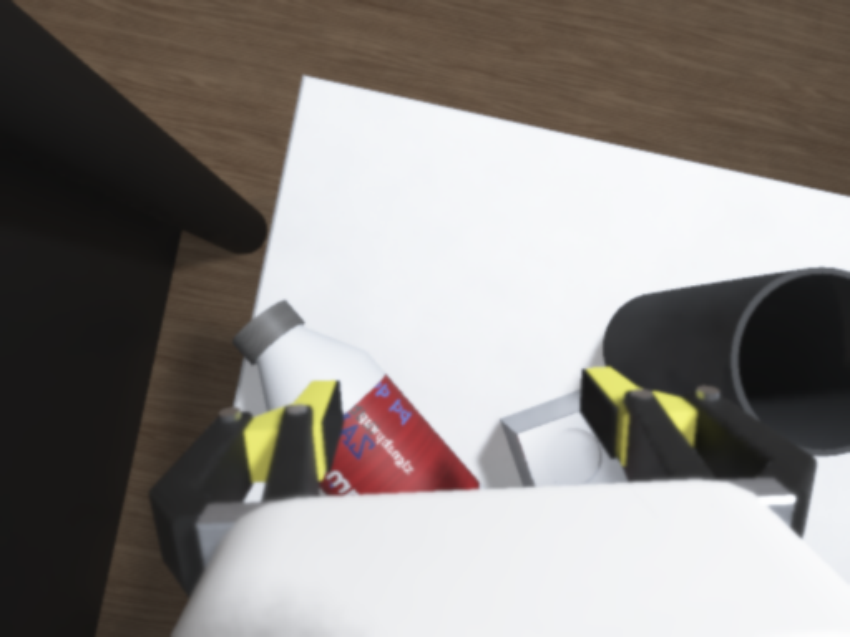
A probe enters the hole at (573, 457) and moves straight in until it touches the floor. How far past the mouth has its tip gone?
0.3 cm.
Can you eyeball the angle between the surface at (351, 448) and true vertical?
88 deg.
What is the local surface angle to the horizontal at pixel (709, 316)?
90 deg.
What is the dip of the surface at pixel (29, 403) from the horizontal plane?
90 deg.
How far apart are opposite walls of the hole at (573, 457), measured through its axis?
2.6 cm.
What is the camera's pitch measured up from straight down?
3 deg.
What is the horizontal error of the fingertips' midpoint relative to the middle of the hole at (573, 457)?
7.1 cm.
